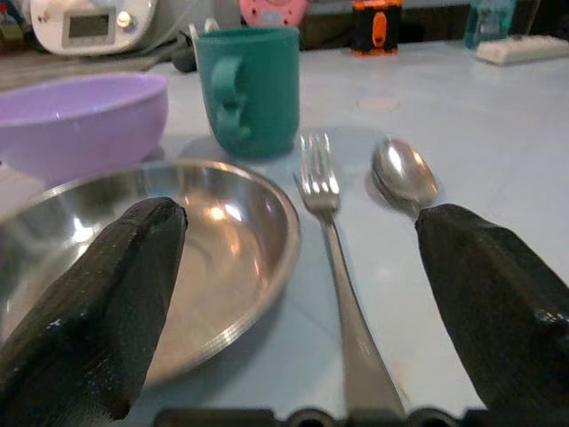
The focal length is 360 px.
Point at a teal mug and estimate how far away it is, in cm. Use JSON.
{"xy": [247, 66], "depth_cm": 24.2}
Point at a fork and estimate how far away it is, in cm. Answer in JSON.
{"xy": [368, 384], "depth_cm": 13.0}
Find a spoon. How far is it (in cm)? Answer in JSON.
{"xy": [402, 175], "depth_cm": 22.8}
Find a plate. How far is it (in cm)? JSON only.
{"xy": [240, 255], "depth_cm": 18.7}
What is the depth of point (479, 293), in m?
0.071
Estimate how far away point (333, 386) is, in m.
0.131
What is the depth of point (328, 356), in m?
0.142
